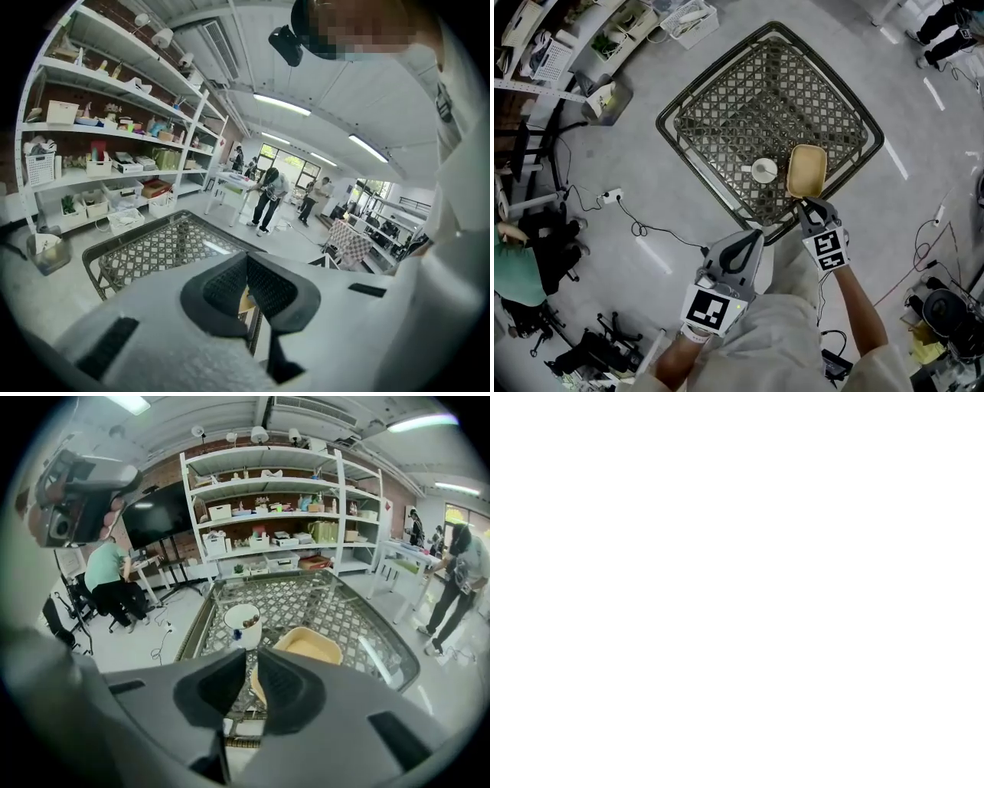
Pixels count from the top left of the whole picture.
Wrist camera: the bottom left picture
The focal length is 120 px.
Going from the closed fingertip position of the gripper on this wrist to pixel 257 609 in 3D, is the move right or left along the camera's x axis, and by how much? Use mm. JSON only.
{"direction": "right", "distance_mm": 24}

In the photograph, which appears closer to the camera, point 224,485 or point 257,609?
point 257,609

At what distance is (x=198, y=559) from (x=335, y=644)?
90.13 inches

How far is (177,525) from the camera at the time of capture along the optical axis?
1352mm

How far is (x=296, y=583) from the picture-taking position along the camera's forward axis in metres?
0.51

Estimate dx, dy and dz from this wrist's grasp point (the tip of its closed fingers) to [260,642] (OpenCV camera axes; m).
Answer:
(0.038, 0.085, 0.187)

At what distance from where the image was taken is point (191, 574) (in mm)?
2167

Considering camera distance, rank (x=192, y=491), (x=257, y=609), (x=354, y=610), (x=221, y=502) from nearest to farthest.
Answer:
(x=257, y=609) < (x=354, y=610) < (x=192, y=491) < (x=221, y=502)

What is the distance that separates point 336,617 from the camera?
0.31m

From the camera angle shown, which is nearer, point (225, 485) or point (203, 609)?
point (203, 609)

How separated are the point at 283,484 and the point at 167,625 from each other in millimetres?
2397

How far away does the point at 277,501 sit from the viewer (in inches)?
62.64

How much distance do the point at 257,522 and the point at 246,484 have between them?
28.32 inches

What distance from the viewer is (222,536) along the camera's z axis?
4.367ft

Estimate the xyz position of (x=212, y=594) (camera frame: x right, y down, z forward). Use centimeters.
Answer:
(-16.9, 1.8, 51.8)

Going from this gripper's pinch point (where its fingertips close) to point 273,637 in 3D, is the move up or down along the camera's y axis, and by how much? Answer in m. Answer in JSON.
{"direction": "down", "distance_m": 0.075}

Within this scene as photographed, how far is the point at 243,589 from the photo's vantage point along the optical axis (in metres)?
0.53

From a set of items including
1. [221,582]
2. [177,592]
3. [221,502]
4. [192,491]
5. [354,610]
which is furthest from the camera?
[177,592]

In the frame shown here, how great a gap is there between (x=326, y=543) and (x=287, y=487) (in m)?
0.99

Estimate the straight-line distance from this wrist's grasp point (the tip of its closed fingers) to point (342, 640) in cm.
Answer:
30.0

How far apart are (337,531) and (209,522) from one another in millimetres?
1770

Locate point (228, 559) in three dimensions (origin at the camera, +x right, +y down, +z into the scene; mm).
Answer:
(-375, -571, 2051)

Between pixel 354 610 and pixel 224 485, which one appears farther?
pixel 224 485

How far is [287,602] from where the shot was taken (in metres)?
0.41

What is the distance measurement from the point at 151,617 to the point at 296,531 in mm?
2778

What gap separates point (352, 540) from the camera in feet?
4.54

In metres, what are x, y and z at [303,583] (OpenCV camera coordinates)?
(0.252, -0.035, 0.507)
